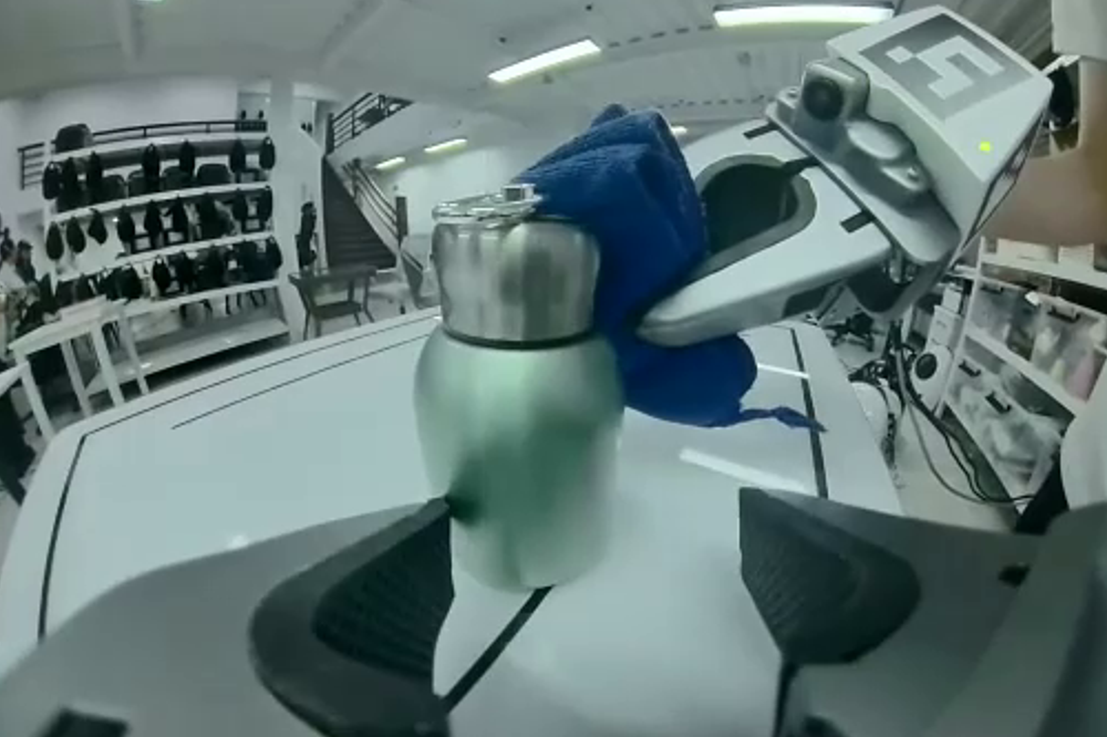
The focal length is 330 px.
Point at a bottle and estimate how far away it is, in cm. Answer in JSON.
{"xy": [519, 403], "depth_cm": 8.9}
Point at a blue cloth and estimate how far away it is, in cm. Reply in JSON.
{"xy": [623, 180], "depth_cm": 10.2}
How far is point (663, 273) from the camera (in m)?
0.120
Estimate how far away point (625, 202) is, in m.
0.105
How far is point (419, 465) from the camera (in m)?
0.177
